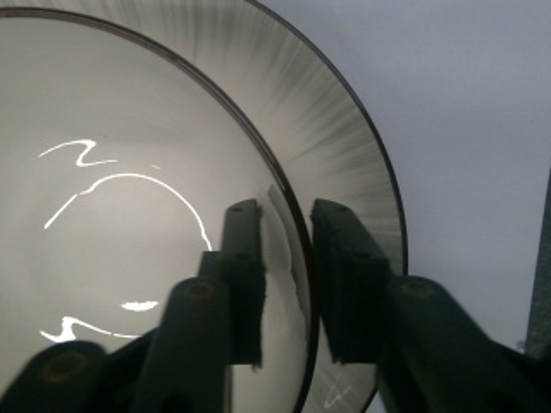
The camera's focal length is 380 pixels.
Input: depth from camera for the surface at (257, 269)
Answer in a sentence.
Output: That's 7.3 cm.
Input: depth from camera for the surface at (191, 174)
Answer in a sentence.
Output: That's 12.1 cm.
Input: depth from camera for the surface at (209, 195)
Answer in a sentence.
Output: That's 12.1 cm.
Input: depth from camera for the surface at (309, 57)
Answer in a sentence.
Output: That's 11.1 cm.
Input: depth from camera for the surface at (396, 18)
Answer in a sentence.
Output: That's 13.3 cm.
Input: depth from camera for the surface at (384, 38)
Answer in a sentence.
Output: That's 13.4 cm.
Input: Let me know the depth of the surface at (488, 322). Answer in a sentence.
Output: The depth is 14.5 cm.
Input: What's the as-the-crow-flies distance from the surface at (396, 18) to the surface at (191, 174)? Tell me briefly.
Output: About 9.0 cm apart.
